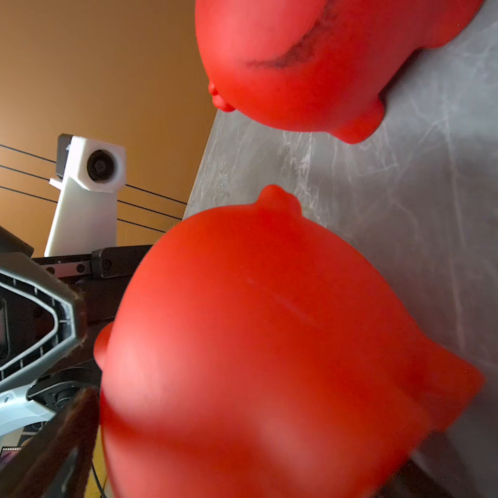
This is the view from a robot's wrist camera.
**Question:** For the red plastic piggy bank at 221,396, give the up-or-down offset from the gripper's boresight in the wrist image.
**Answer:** Up: 0.028 meters

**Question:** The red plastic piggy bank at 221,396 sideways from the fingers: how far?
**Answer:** Right: 0.002 meters

